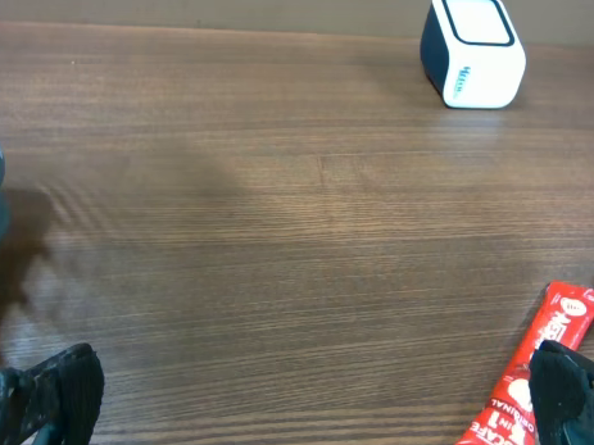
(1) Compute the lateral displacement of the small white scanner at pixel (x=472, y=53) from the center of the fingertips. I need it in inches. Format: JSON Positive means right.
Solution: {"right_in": 6.3}
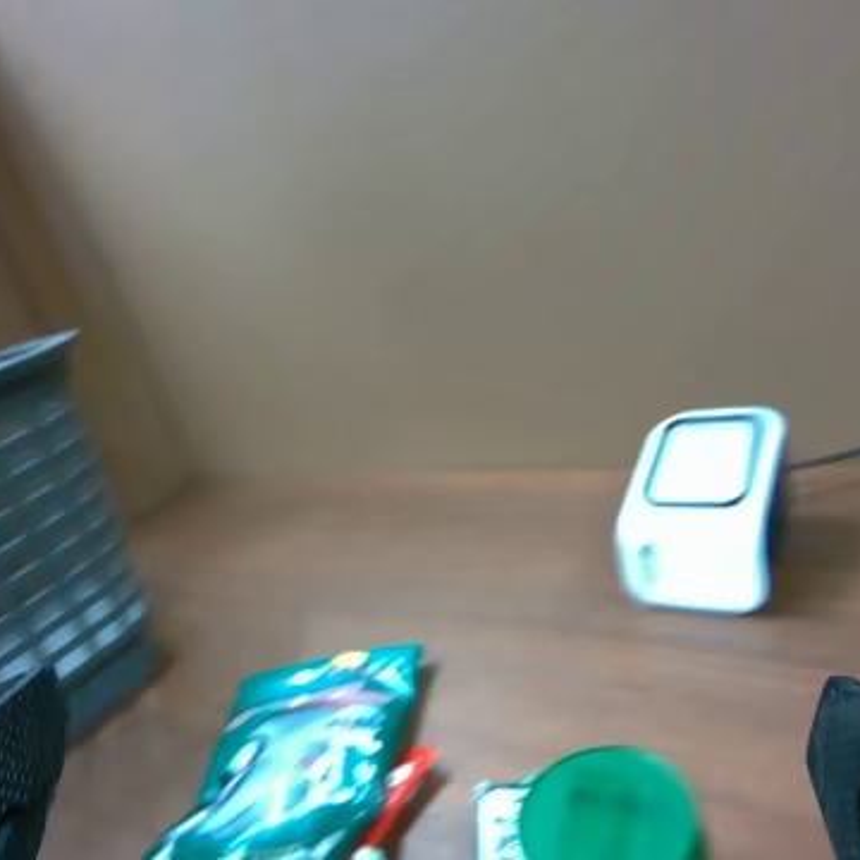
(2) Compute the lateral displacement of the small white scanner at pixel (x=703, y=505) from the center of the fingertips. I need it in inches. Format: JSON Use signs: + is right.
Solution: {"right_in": 6.4}
